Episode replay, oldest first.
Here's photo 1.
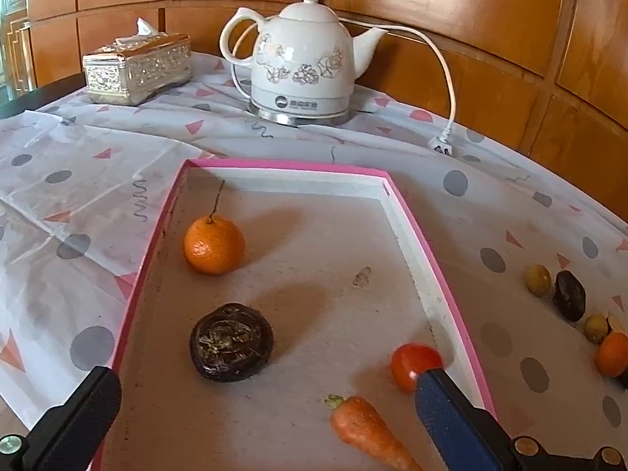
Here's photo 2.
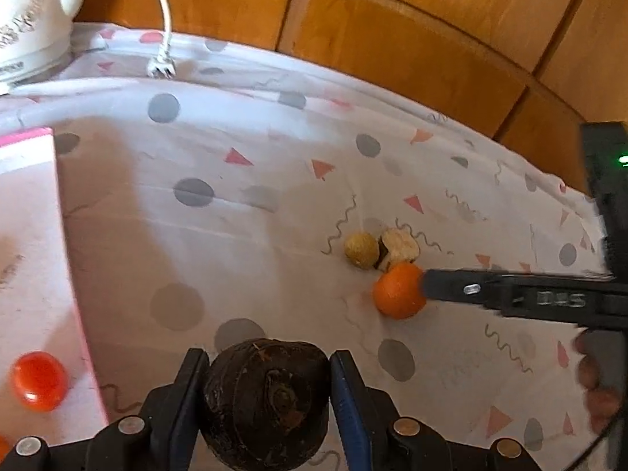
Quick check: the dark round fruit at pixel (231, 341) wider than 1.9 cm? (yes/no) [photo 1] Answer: yes
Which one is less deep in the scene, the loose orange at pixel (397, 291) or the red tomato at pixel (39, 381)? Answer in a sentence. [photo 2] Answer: Between the loose orange at pixel (397, 291) and the red tomato at pixel (39, 381), the one closer to the camera is the red tomato.
